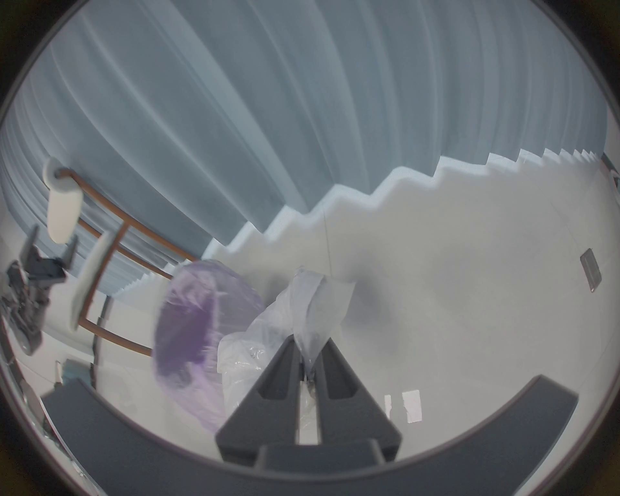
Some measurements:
depth at point (408, 255): 36.5 centimeters.
estimated 3D distance, point (377, 224) to point (292, 192): 25.9 centimeters.
point (299, 245) distance from point (425, 240): 35.9 centimeters.
